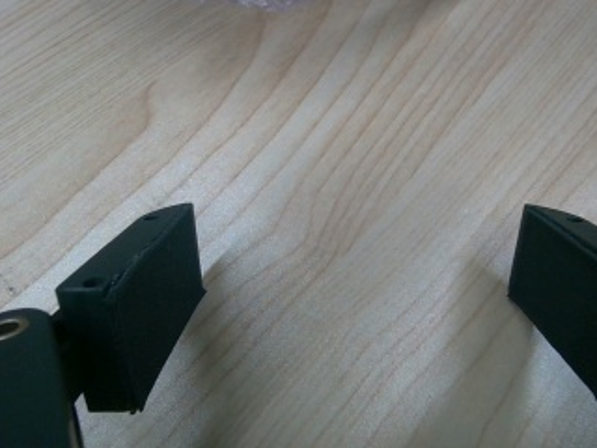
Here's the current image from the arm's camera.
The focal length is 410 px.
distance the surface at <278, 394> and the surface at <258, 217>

4.5 cm

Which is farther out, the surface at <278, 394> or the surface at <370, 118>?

the surface at <370, 118>

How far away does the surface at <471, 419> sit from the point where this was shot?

8.7 cm

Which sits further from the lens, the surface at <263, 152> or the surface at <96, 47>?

the surface at <96, 47>

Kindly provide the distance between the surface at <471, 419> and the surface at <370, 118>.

8.6 cm

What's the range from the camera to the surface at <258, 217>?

11.2 cm

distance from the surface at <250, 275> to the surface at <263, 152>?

3.8 cm

